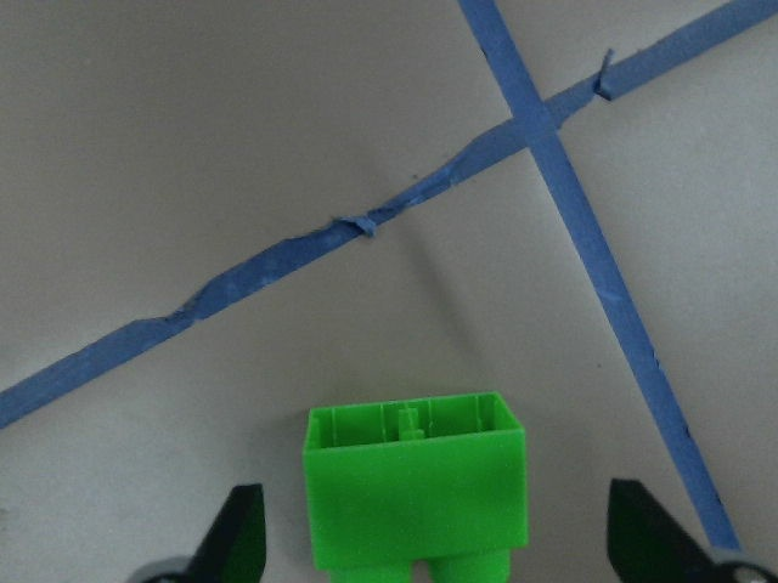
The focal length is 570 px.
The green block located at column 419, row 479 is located 0.7 centimeters from the end effector's fingertips.
